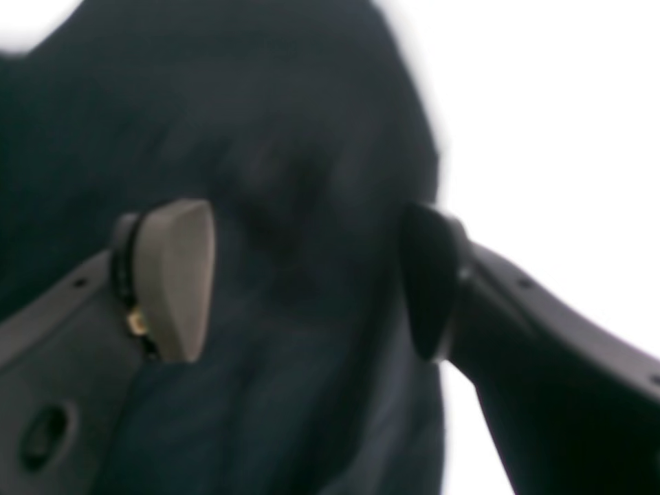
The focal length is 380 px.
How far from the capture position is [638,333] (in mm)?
205

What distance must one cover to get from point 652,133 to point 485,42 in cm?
10.1

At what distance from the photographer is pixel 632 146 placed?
0.211 metres

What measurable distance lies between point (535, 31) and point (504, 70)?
1.08 inches

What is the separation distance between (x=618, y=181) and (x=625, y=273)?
0.049 meters

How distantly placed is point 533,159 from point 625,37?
3.35 inches

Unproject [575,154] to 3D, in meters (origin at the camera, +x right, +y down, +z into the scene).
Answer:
(0.131, -0.050, 0.210)

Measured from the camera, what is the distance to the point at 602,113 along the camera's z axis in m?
0.212

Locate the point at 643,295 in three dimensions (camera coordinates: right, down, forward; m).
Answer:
(0.163, 0.025, 0.207)

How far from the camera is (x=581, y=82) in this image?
0.696ft

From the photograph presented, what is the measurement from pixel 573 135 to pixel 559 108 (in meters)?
0.016

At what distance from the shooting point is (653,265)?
0.209 m

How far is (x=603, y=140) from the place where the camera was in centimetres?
21.1

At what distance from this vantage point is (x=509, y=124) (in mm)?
210

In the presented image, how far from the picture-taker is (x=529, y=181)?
208mm

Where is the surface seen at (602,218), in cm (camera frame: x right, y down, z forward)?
(14.3, -1.5, 20.9)

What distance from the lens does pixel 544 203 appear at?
208mm

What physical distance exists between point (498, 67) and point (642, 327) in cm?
15.6
